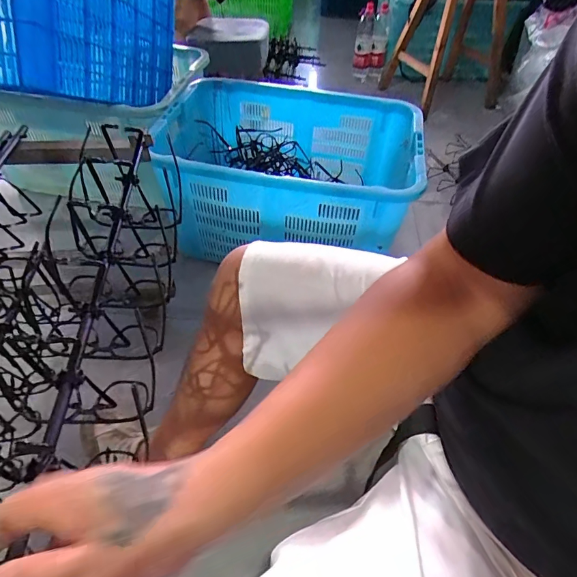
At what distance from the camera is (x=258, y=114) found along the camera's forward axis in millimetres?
1195

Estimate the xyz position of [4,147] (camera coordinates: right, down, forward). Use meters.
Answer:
(-0.458, -0.227, 0.648)

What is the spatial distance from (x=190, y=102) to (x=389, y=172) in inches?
23.37

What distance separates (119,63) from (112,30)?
0.095m

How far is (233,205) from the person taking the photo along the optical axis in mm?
930

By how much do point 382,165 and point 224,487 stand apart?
1.088 meters

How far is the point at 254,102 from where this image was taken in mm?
1164

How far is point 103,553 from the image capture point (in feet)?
0.633

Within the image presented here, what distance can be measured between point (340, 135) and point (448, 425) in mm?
1000

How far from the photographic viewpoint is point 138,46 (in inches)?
47.13

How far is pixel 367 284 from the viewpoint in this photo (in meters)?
0.539

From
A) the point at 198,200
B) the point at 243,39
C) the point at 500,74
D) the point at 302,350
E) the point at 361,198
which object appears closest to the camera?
the point at 302,350

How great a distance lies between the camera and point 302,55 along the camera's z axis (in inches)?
79.08

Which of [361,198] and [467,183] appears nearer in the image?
[467,183]

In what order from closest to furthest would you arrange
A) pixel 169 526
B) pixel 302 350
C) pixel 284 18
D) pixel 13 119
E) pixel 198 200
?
1. pixel 169 526
2. pixel 302 350
3. pixel 198 200
4. pixel 13 119
5. pixel 284 18

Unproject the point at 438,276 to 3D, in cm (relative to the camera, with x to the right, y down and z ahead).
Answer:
(10.8, -0.9, 29.0)

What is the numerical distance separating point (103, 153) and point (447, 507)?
0.697 metres

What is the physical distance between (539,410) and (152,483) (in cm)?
25.5

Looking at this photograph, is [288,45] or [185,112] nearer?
[185,112]

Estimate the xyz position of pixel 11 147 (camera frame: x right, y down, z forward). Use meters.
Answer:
(-0.442, -0.225, 0.643)

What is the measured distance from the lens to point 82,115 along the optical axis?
1.014m

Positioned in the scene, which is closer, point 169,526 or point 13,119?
point 169,526

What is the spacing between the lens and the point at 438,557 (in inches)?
13.92
